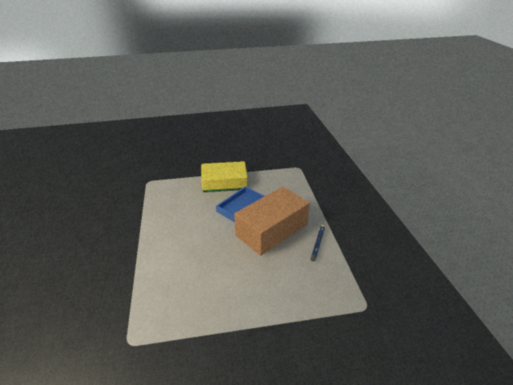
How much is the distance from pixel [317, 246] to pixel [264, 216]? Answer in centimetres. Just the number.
11.8
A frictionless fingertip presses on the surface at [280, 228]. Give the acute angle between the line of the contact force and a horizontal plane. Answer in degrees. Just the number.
0
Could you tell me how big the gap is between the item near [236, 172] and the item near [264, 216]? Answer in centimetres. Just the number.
10.2
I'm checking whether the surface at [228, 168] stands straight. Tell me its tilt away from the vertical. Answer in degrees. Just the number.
90
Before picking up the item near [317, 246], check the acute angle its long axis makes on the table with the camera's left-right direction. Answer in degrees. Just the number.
71
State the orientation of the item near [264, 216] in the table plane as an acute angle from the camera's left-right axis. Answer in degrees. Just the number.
42
